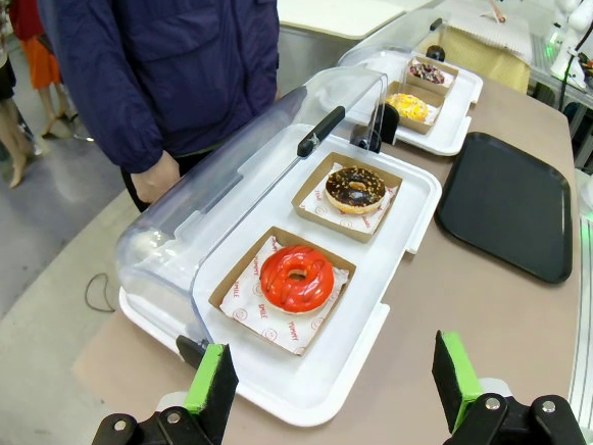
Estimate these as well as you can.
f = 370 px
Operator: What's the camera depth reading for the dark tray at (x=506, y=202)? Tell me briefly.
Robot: The distance from the camera to the dark tray at (x=506, y=202) is 604 millimeters.
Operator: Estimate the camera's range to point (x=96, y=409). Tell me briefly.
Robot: In camera coordinates, point (x=96, y=409) has a depth of 1072 millimeters.
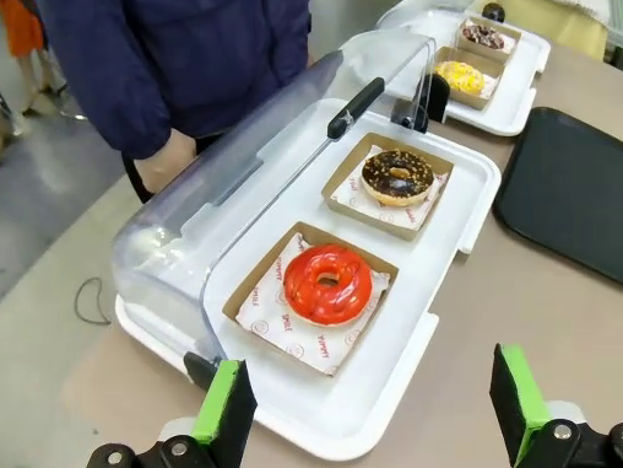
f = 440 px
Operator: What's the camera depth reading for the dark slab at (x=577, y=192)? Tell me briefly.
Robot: The distance from the camera to the dark slab at (x=577, y=192) is 588 millimeters.
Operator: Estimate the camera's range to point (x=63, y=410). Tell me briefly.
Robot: In camera coordinates, point (x=63, y=410) has a depth of 1186 millimeters.
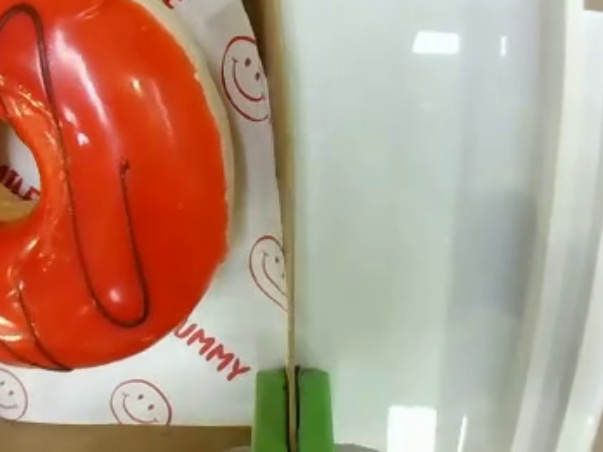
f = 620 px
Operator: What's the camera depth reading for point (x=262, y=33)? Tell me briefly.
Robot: The distance from the camera to point (x=262, y=33) is 122 millimeters.
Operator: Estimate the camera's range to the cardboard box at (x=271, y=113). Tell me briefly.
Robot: In camera coordinates, the cardboard box at (x=271, y=113) has a depth of 127 millimeters.
